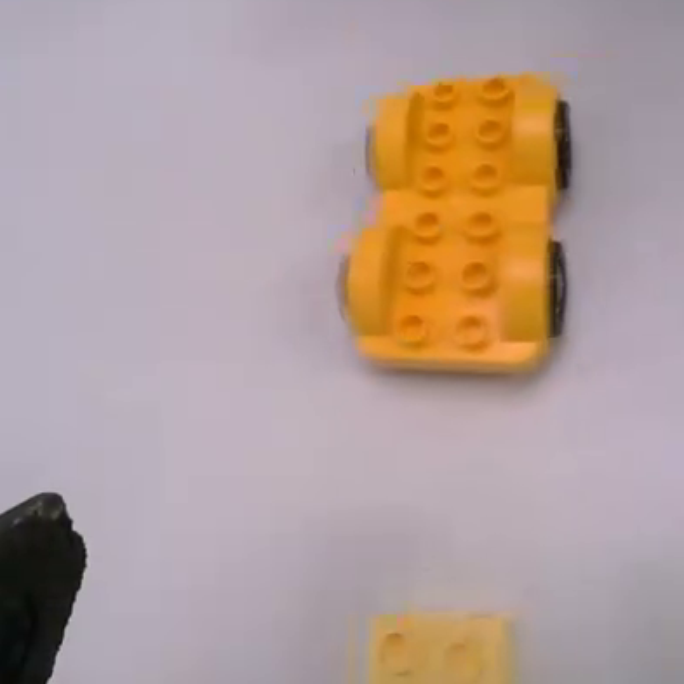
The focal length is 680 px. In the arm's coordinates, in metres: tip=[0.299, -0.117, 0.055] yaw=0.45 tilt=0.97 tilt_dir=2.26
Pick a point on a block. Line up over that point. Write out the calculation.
Block: pixel (439, 658)
Going straight down, the gripper lands at: (523, 578)
Offset right in the picture: about -0.017 m
Offset up in the picture: about -0.019 m
Picture right, in the arm's axes = (cos(yaw), sin(yaw)) = (cos(0.45), sin(0.45)) = (0.900, 0.435)
Picture up, in the arm's axes = (-sin(yaw), cos(yaw)) = (-0.435, 0.900)
Move = offset right * picture right + offset up * picture up = -0.017 * (0.900, 0.435) + (-0.019) * (-0.435, 0.900) = (-0.007, -0.024) m
New position = tip + move = (0.299, -0.117) + (-0.007, -0.024) = (0.292, -0.141) m
Distance to move = sqrt((-0.007)^2 + (-0.024)^2) = 0.025 m
Lined up already (within 0.02 m)? 0.025 >= 0.02, so no
